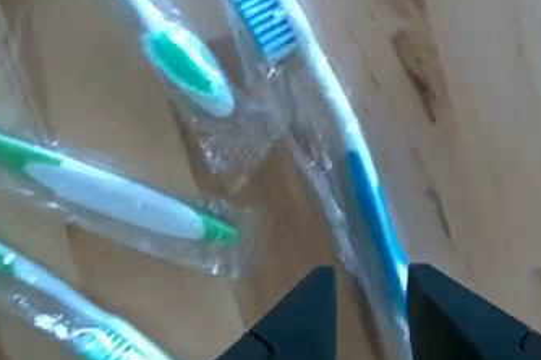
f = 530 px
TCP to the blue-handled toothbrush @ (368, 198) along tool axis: 5.3 cm
